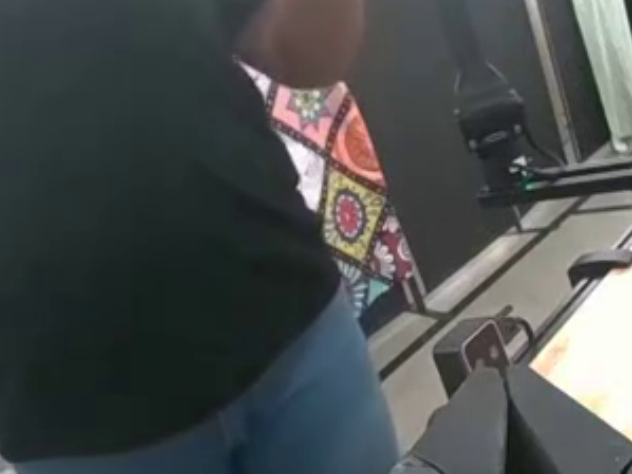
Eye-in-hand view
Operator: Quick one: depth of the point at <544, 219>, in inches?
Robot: 129.0 inches
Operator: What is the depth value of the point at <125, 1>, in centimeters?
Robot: 51.2 centimeters
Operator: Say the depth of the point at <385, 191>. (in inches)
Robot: 106.0 inches
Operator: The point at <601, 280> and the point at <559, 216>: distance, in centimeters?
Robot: 285.8 centimeters
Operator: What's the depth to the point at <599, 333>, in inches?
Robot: 19.3 inches
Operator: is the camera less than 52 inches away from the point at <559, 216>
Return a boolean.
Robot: false
